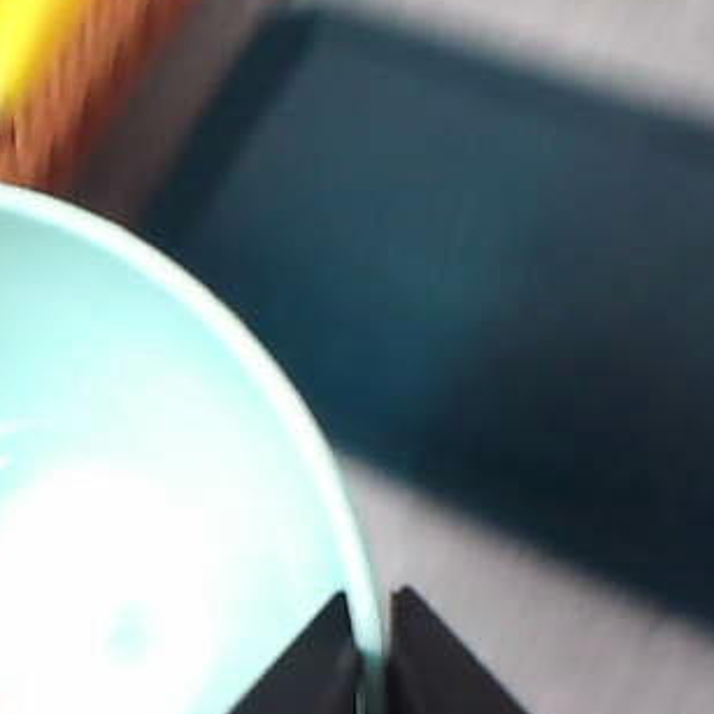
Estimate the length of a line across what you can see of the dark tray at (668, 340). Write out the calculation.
True size ≈ 15.0 cm
Opposite edges: (473, 508), (632, 101)
Size in pixels = √((632 - 473)² + (508 - 101)²) = 437 px
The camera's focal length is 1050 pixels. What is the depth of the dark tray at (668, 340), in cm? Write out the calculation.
Distance = focal length · true size / size in pixels = 1050 · 15.0 / 437 = 36.0 cm
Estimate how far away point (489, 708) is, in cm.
9.2
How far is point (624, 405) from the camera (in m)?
0.327
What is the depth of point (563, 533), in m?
0.316
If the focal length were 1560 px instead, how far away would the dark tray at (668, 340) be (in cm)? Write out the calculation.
Distance = focal length · true size / size in pixels = 1560 · 15.0 / 437 = 53.5 cm
